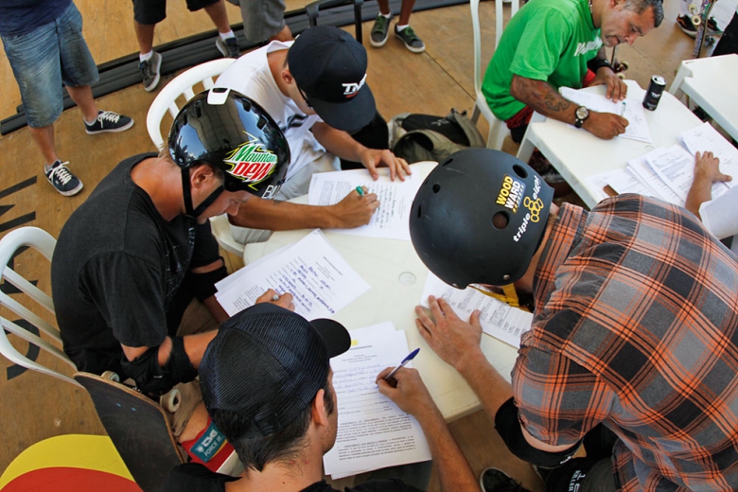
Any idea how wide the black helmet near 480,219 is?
The true width of the black helmet near 480,219 is 24cm.
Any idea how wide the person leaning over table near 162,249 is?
The true width of the person leaning over table near 162,249 is 51cm.
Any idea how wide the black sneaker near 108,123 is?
The true width of the black sneaker near 108,123 is 11cm.
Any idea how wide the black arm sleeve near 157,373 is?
The true width of the black arm sleeve near 157,373 is 11cm.
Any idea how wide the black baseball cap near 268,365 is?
The true width of the black baseball cap near 268,365 is 20cm.
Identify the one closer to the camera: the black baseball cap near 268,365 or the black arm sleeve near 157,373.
The black baseball cap near 268,365 and the black arm sleeve near 157,373 differ in depth, and the closer of them is the black baseball cap.
